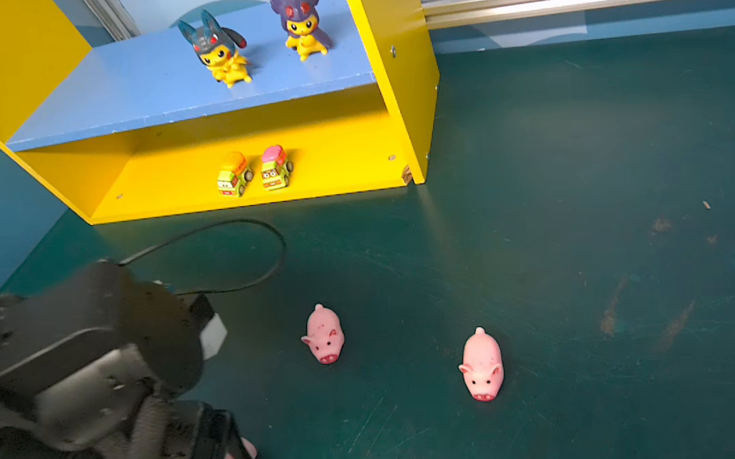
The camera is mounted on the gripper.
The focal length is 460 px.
the spot at (x=650, y=359) camera distance	33.2 cm
the spot at (x=256, y=256) / the spot at (x=665, y=353) distance	42.9 cm
depth of the spot at (x=713, y=161)	41.4 cm
real distance the spot at (x=650, y=359) to the spot at (x=329, y=130)	46.7 cm
greater camera distance (the spot at (x=696, y=170), the spot at (x=256, y=256))	the spot at (x=256, y=256)
